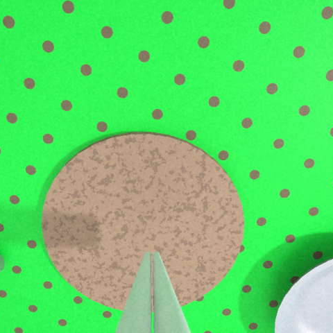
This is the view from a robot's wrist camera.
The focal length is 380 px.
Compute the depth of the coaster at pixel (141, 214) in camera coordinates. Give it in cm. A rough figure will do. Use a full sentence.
Measured from the camera, the coaster at pixel (141, 214) is 18 centimetres away.

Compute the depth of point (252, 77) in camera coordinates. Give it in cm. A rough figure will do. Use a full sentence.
Measured from the camera, point (252, 77) is 16 centimetres away.

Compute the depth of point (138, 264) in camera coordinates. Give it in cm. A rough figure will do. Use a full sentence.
Measured from the camera, point (138, 264) is 19 centimetres away.

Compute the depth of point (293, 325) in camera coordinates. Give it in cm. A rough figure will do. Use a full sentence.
Measured from the camera, point (293, 325) is 20 centimetres away.

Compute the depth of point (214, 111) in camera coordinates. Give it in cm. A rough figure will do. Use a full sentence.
Measured from the camera, point (214, 111) is 17 centimetres away.

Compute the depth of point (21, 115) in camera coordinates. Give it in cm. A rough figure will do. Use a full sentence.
Measured from the camera, point (21, 115) is 17 centimetres away.

